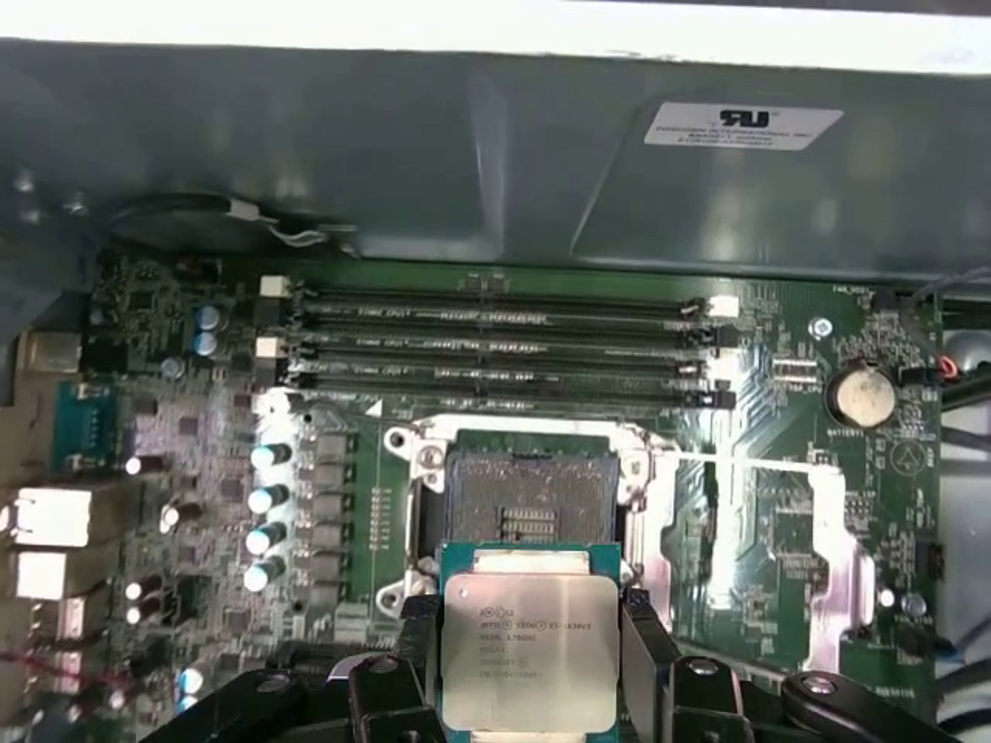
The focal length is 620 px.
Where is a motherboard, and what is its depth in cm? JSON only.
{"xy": [321, 421], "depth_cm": 21.6}
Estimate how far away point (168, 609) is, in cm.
20.6
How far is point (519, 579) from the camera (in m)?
0.150
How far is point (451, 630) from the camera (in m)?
0.149
